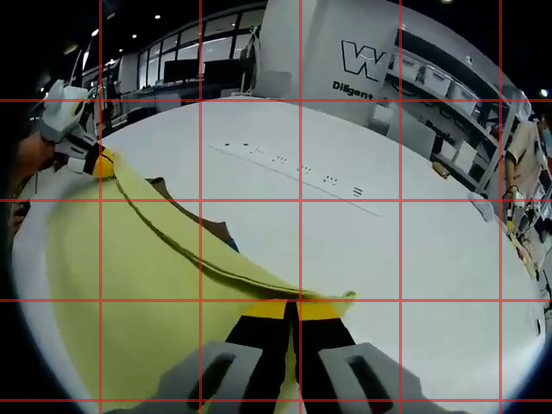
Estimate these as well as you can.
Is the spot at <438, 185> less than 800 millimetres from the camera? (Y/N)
Y
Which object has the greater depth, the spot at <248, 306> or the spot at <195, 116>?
the spot at <195, 116>
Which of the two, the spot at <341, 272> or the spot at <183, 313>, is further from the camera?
the spot at <341, 272>
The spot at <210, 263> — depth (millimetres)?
119 millimetres
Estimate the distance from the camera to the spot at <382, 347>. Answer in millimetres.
99 millimetres
